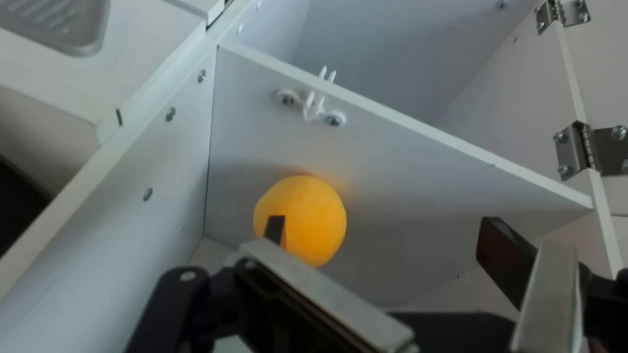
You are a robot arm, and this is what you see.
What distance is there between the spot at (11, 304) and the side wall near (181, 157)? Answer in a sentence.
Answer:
The Euclidean distance from the spot at (11, 304) to the side wall near (181, 157) measures 5 inches.
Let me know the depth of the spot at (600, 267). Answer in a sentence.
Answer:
The z-distance from the camera to the spot at (600, 267) is 8 inches.
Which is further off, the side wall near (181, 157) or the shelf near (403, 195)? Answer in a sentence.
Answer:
Between the side wall near (181, 157) and the shelf near (403, 195), the more distant from the lens is the shelf.
